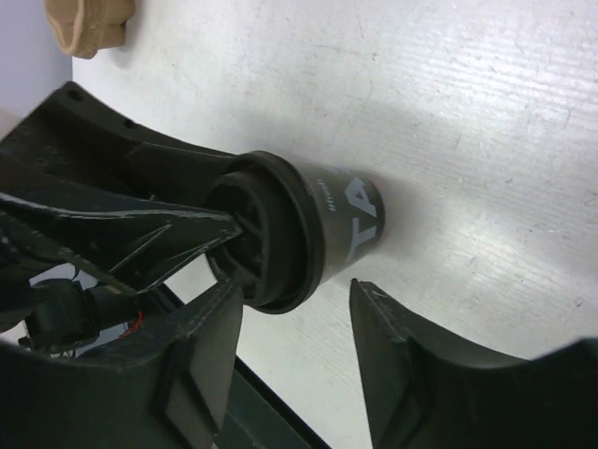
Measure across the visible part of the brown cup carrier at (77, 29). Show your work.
True span ≈ 8.1 cm
Edge pixels: (51, 29), (124, 29)
Apparent span = 124 − 51 = 73 px
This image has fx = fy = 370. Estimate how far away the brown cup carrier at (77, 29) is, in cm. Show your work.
Distance = focal length × true span / apparent span = 370 × 8.1 / 73 = 41.1 cm
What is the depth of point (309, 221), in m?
0.172
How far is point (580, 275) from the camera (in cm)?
18.4
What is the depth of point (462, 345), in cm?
7.7
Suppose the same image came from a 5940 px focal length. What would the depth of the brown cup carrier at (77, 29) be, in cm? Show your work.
Distance = focal length × true span / apparent span = 5940 × 8.1 / 73 = 659.1 cm
